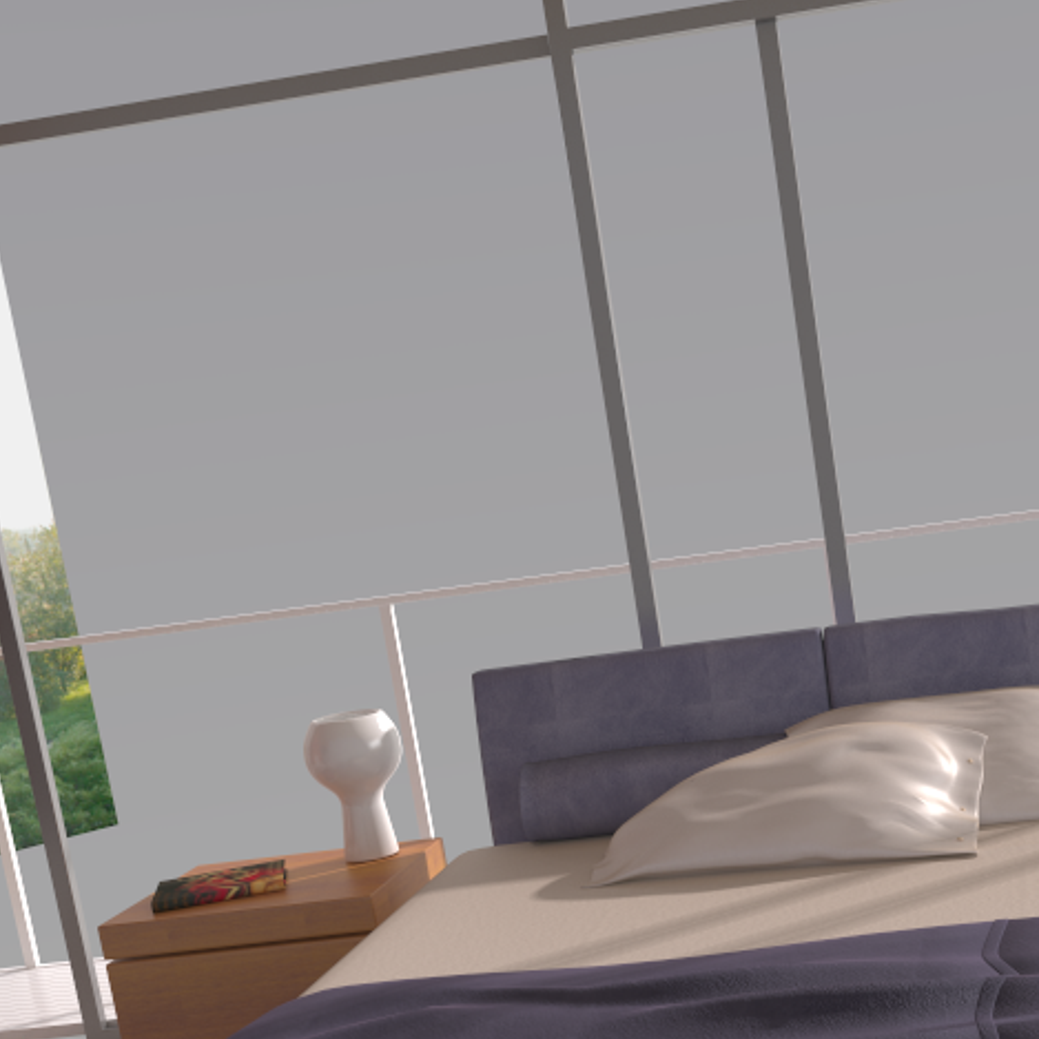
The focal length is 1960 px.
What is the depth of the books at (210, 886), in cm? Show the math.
Endpoints: (152, 897), (287, 873)
Actual span ≈ 31.4 cm
Apparent span = √((287 - 152)² + (897 - 873)²) = 137 px
Depth = focal length · actual span / apparent span = 1960 · 31.4 / 137 = 449.2 cm
